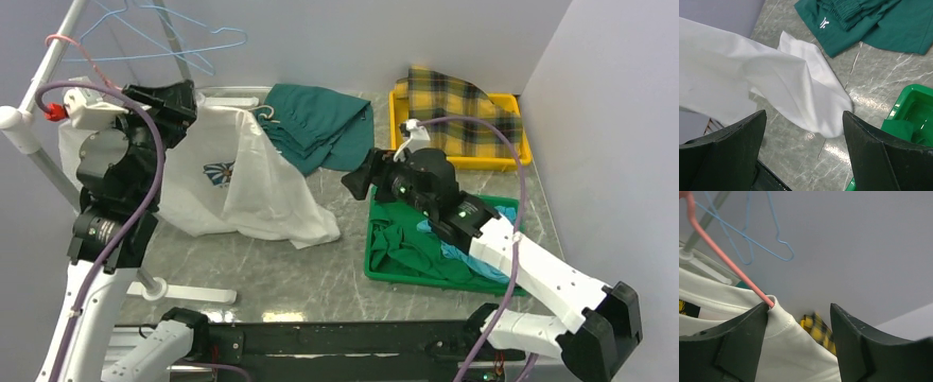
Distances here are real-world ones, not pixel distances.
The segment joining the point at (885, 315) and the point at (874, 323) has a length of 9.3 cm.
Measured point to point, the point at (923, 266) and the point at (919, 200) are 29.6 cm apart.
Of the point at (885, 315) and the point at (919, 200), nearest the camera position is the point at (919, 200).
The 3D distance between the point at (769, 333) and the point at (688, 247) comes to 55.3 cm.
The point at (839, 314) sits 11.2 cm from the camera.
The point at (874, 323) has a depth from the camera of 96.0 cm.
From the look of it, the point at (769, 333) is 15.5 cm from the camera.
Seen from the camera, the point at (923, 266) lies at a depth of 67.5 cm.
